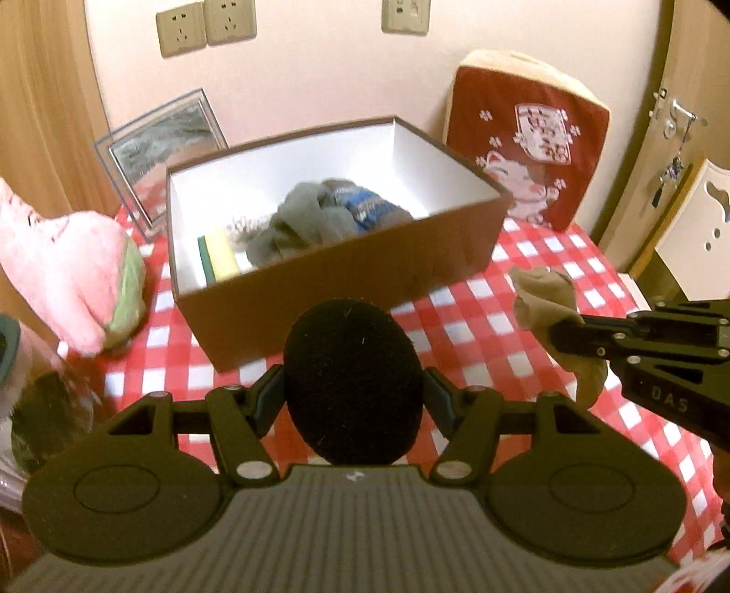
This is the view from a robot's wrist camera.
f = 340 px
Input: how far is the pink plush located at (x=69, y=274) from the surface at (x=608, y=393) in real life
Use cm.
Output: That's roughly 57.7 centimetres.
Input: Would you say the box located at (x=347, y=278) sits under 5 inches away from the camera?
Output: nope
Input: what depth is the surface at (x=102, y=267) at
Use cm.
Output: The depth is 27.2 centimetres.
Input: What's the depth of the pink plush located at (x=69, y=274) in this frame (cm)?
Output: Around 23.9 centimetres.
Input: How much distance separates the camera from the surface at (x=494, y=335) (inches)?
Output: Roughly 13.9 inches from the viewpoint.
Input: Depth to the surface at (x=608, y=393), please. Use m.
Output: That's 0.291 metres.
